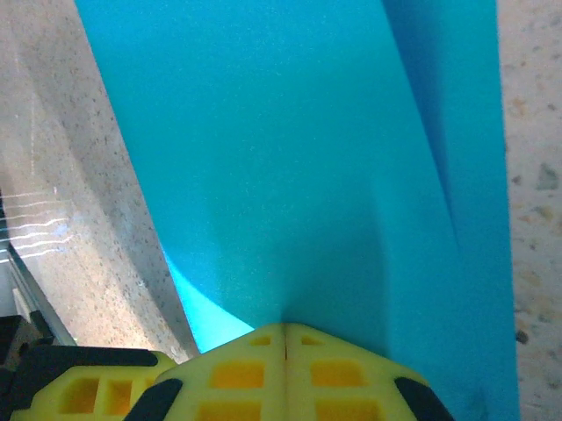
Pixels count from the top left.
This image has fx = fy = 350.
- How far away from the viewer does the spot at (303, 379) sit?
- About 64 mm.
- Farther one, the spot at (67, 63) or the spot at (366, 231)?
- The spot at (67, 63).
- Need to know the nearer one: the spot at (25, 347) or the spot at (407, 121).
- The spot at (407, 121).
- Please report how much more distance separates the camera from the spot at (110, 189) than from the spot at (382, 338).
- About 103 mm.
